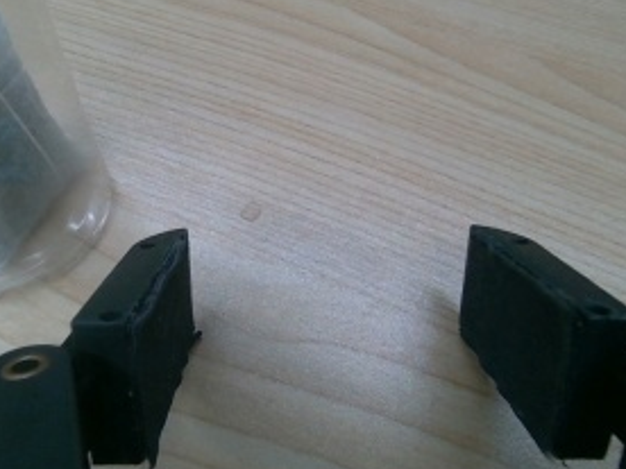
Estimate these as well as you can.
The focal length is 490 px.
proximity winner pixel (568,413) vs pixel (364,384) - pixel (568,413)
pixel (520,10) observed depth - 0.166 m
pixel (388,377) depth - 0.103 m
